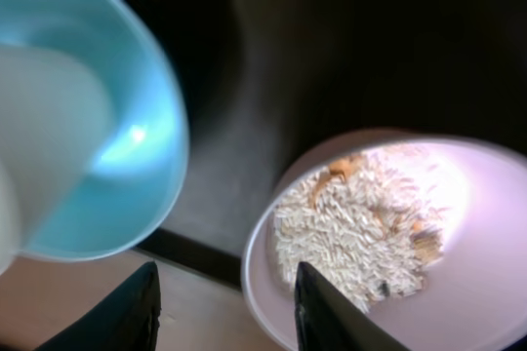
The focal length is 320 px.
range to the blue bowl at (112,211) from gripper tips: 88 millimeters.
